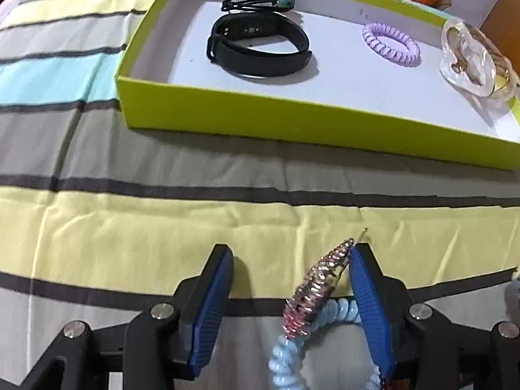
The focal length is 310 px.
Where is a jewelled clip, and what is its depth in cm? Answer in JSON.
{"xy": [320, 286], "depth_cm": 11.6}
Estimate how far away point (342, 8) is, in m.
0.238
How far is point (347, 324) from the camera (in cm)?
11.9
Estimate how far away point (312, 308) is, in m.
0.111
